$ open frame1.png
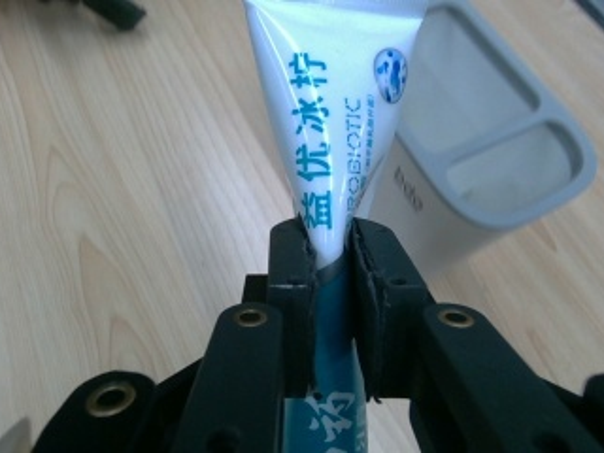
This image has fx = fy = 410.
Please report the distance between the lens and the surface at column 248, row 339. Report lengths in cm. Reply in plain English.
The camera is 6.5 cm from the surface at column 248, row 339.

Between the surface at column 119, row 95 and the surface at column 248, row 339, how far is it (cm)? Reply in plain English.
roughly 28.5 cm

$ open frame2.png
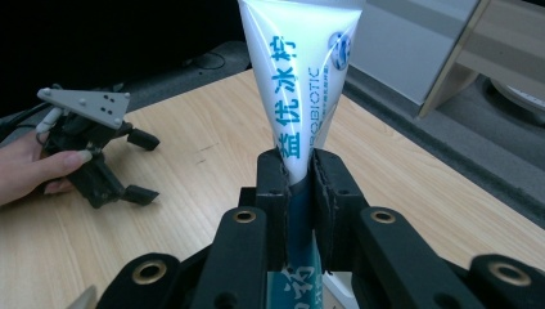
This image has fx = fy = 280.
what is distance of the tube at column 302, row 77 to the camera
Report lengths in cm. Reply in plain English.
It's about 8.9 cm away.

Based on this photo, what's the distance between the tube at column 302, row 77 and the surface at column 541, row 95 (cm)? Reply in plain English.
Approximately 138.4 cm.

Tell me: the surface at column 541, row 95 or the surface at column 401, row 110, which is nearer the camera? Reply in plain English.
Going with the surface at column 541, row 95.

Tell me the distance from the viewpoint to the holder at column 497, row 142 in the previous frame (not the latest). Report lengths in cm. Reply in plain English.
I'd estimate 17.3 cm.

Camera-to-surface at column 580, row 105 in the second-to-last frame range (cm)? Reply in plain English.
It's about 34.1 cm away.

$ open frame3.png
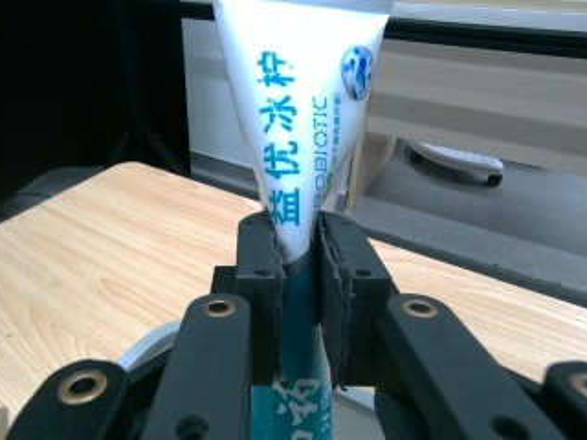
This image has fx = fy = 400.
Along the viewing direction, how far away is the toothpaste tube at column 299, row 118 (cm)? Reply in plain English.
I'd estimate 8.9 cm.

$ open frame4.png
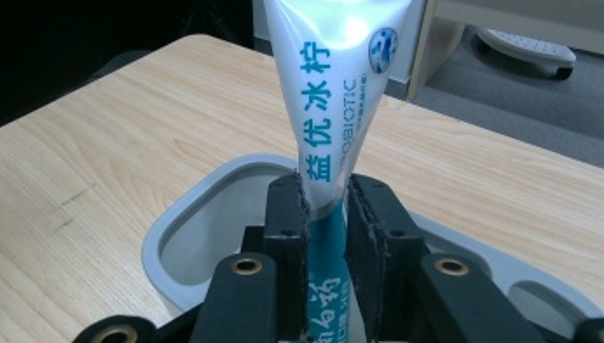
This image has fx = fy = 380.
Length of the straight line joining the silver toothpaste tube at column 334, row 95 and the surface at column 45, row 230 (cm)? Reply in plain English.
They're about 28.6 cm apart.

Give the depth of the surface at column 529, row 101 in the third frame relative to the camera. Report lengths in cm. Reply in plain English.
Roughly 112.2 cm from the viewpoint.

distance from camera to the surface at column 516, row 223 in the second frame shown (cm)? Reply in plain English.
Maybe 36.4 cm.

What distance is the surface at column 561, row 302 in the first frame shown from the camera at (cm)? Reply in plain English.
Looks like 27.0 cm.

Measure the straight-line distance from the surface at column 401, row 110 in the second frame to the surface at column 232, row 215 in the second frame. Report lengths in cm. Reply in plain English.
Roughly 158.9 cm.

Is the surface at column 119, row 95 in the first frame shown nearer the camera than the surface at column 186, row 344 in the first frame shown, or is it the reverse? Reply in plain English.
Looks like the surface at column 186, row 344 in the first frame shown.

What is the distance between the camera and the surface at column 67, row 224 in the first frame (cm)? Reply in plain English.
About 25.1 cm from the camera.

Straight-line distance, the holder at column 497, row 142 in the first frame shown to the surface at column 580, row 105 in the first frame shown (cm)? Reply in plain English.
approx 23.3 cm

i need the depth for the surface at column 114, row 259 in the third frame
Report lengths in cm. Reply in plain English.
I'd estimate 36.4 cm.

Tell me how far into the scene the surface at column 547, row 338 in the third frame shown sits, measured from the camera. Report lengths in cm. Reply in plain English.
The camera is 31.9 cm from the surface at column 547, row 338 in the third frame shown.

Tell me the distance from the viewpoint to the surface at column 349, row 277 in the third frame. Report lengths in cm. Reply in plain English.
7.7 cm.

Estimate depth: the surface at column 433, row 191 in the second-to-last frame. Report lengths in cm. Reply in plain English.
Approximately 167.4 cm.

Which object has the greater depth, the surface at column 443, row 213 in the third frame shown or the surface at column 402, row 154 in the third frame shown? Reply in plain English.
The surface at column 402, row 154 in the third frame shown is more distant.

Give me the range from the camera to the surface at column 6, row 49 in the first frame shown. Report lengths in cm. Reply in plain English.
29.8 cm from the camera.

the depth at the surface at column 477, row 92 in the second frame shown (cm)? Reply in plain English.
Estimated at 161.7 cm.

